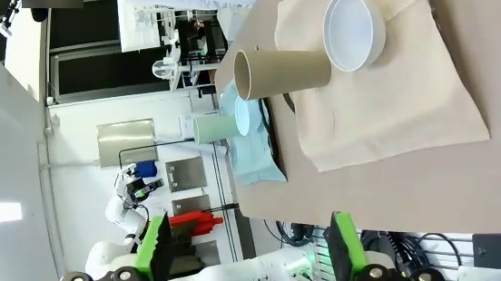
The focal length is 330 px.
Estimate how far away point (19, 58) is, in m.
3.75
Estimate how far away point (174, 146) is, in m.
4.55
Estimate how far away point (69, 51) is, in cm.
423.9
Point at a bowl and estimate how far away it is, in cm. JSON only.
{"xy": [355, 32], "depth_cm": 47.4}
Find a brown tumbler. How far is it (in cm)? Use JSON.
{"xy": [264, 74], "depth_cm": 52.0}
